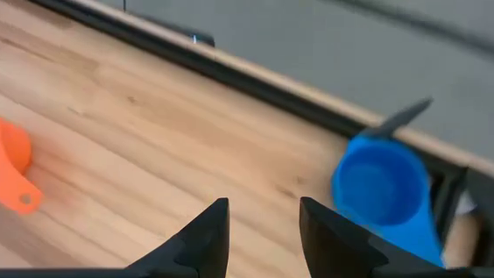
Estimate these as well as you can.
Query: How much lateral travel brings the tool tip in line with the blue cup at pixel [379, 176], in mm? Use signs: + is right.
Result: 132
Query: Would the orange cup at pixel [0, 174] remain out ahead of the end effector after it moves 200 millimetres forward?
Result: nope
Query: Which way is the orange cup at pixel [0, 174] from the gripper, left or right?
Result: left
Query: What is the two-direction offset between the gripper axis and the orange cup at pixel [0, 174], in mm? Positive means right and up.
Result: [-243, -52]
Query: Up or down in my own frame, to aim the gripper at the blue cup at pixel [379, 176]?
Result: down
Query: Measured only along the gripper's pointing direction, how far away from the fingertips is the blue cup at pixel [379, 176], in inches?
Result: 6.6
